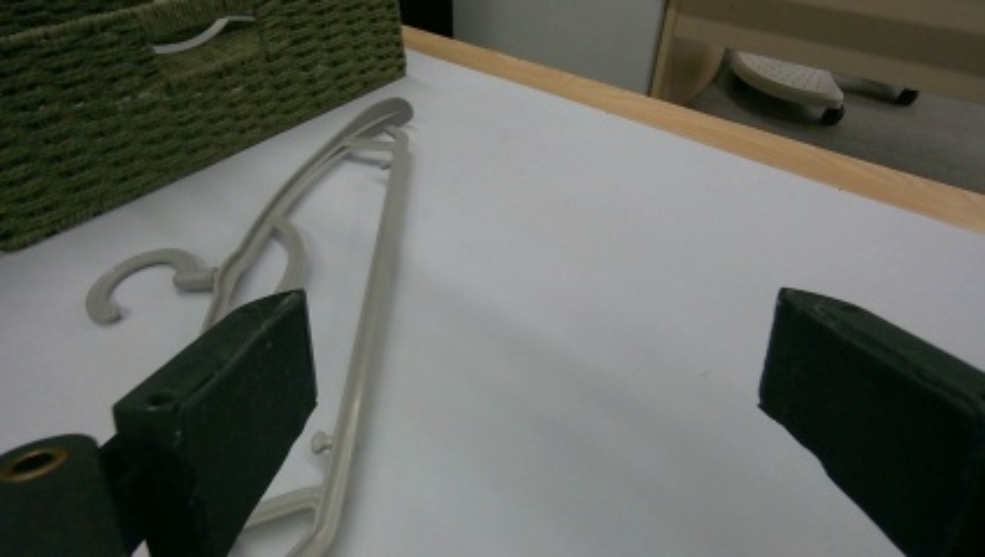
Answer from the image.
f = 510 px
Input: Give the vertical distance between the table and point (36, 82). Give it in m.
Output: It's 0.094m up.
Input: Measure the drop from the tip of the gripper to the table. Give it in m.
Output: The drop is 0.140m.
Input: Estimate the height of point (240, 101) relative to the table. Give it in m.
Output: It's 0.039m up.
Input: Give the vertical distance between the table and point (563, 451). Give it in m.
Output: Its height is 0.000m.
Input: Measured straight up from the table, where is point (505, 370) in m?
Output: Its height is 0.000m.
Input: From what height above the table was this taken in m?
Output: It's 0.224m up.
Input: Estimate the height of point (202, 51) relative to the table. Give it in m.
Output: Its height is 0.083m.
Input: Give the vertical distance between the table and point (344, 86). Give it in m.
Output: Its height is 0.016m.
